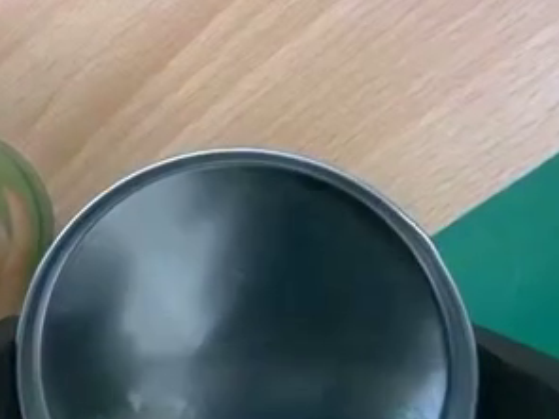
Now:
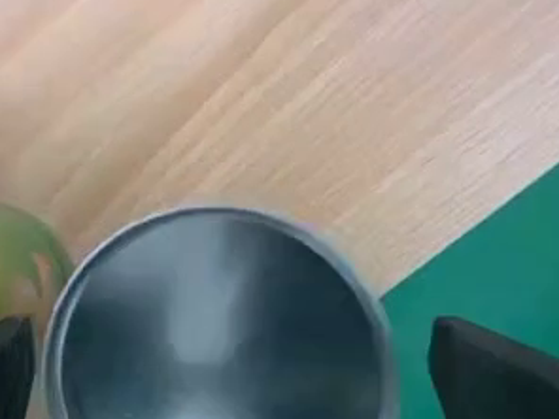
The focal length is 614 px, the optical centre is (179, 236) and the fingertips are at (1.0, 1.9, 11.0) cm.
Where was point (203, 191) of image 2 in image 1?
[204, 125]
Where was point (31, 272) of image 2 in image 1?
[0, 211]
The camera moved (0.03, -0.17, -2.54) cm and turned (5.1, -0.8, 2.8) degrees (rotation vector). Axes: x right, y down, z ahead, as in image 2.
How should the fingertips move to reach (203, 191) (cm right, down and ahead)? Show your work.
In image 1: (204, 125)
Lens distortion: small
Corrected for the turn = (204, 125) rotated by (-5.1, 0.8, -2.8) degrees = (208, 179)
Parallax in y = 179 - 191 = -12 px
Pixels from centre = 179 - 236 = -57 px
Depth = (focal length · move down - pixels from centre · move ahead) / parallax = (614 · (-0.17) - (-57) · (-2.54)) / (-12) = (-104.38 - 144.78) / (-12) = -249.16 / (-12) = 20.8 cm
Right of the camera = (x - centre x) · depth / focal length = (203 - 179) · 20.8 / 614 = 0.8 cm
Down from the camera = (y - centre y) · depth / focal length = (191 - 236) · 20.8 / 614 = -1.5 cm
From the fingertips = (right, down, depth) - fingertips = (0.8, -1.5, 20.8) - (1.0, 1.9, 11.0) = (-0.2, -3.4, 9.8) cm
Between the fingers? no
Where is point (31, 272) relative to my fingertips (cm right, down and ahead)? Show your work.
In image 1: (0, 211)
Lens distortion: small
Corrected for the turn = (0, 211) rotated by (-5.1, 0.8, -2.8) degrees = (9, 274)
Parallax in x = 9 - 31 = -22 px
Pixels from centre = 9 - 179 = -170 px
Depth = (focal length · move right - pixels from centre · move ahead) / parallax = (614 · 0.03 - (-170) · (-2.54)) / (-22) = (18.42 - 431.8) / (-22) = -413.38 / (-22) = 18.8 cm
Right of the camera = (x - centre x) · depth / focal length = (31 - 179) · 18.8 / 614 = -4.5 cm
Down from the camera = (y - centre y) · depth / focal length = (272 - 236) · 18.8 / 614 = 1.1 cm
From the fingertips = (right, down, depth) - fingertips = (-4.5, 1.1, 18.8) - (1.0, 1.9, 11.0) = (-5.5, -0.8, 7.8) cm
Between the fingers? no
